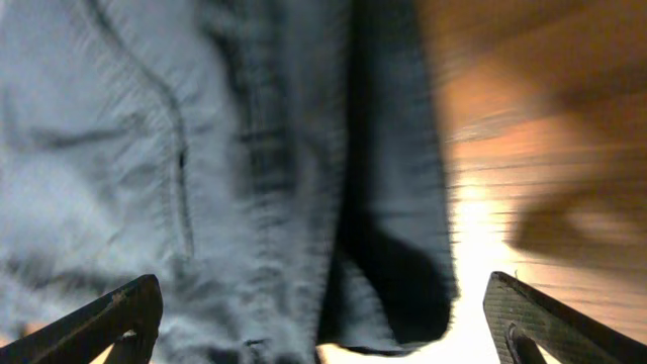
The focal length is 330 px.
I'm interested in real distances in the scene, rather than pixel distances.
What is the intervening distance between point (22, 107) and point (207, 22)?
0.17m

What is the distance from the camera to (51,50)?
18.0 centimetres

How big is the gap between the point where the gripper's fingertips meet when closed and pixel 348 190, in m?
0.05

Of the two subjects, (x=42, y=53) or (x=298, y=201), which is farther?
(x=42, y=53)

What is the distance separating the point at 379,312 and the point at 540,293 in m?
0.07

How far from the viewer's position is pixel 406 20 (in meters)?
0.10

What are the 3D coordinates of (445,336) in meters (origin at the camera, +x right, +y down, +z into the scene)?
(0.049, 0.061, 0.127)

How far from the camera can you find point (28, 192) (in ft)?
0.77

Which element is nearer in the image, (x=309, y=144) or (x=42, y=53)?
(x=309, y=144)

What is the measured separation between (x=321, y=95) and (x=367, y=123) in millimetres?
20

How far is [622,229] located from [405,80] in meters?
0.07

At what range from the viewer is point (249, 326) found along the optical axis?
17.3cm

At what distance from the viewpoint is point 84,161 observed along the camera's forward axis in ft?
0.65

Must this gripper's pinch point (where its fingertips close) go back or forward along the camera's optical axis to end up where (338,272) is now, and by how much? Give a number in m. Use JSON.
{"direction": "forward", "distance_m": 0.043}

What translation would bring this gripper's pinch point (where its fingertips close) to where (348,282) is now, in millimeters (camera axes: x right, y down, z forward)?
(12, 8, 42)

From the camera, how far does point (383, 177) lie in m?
0.12

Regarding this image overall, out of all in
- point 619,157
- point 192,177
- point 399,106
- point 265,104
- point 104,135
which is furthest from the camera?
point 104,135

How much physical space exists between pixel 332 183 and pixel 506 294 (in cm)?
6.8

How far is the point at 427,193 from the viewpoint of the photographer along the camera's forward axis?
116 mm

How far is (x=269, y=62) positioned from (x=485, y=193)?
0.300 ft

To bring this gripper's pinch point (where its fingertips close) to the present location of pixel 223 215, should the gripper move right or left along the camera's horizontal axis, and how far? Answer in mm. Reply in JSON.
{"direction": "left", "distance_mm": 47}

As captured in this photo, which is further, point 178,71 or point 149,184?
point 149,184

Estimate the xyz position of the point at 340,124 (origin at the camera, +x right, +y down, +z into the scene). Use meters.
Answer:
(0.007, -0.020, 0.121)

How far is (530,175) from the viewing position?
0.323ft

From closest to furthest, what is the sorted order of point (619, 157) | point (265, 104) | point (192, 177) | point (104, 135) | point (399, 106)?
1. point (619, 157)
2. point (399, 106)
3. point (265, 104)
4. point (192, 177)
5. point (104, 135)

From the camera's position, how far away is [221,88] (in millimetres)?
138

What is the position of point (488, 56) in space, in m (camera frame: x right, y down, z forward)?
(0.049, -0.037, 0.096)
